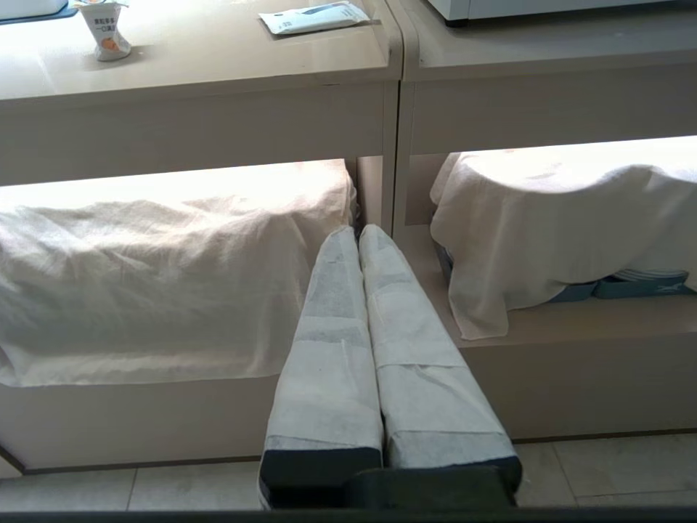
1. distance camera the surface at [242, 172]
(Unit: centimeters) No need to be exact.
roughly 85 centimeters
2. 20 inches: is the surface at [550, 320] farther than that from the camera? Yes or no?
yes
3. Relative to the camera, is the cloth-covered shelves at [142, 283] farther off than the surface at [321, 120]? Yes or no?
yes
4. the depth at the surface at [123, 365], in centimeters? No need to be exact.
roughly 82 centimeters
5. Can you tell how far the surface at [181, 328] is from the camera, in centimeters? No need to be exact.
roughly 83 centimeters
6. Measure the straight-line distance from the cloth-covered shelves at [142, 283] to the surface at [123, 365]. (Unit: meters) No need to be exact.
roughly 0.16 meters
